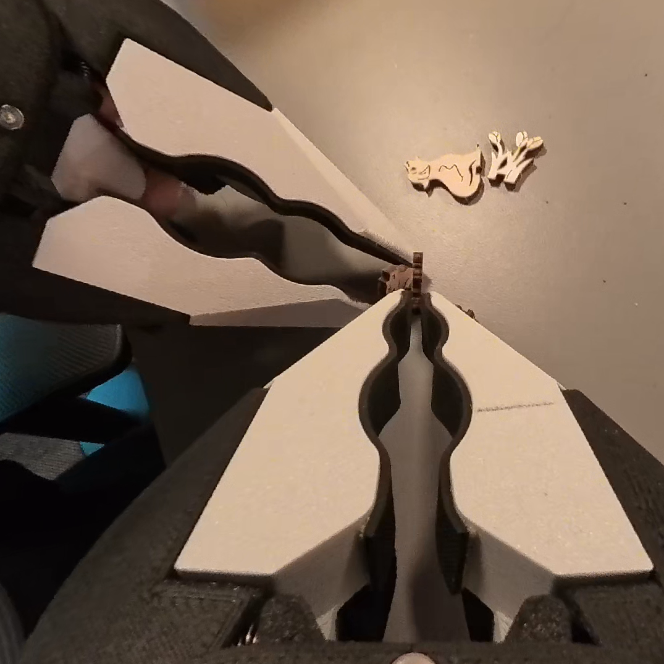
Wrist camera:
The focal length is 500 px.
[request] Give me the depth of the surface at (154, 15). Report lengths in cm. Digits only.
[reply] 14.6
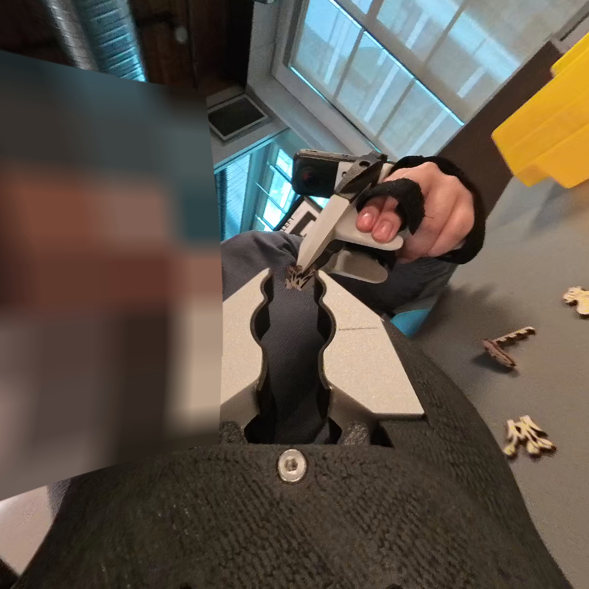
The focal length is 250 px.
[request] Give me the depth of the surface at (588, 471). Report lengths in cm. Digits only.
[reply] 9.5
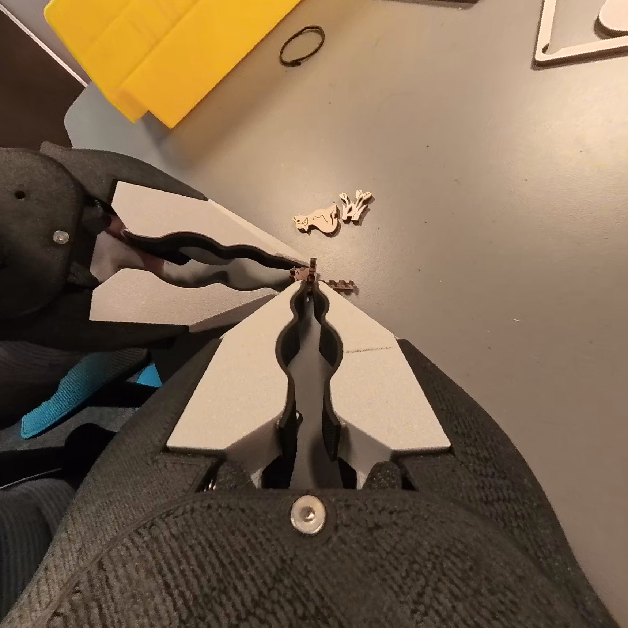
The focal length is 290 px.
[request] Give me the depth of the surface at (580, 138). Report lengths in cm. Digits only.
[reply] 13.6
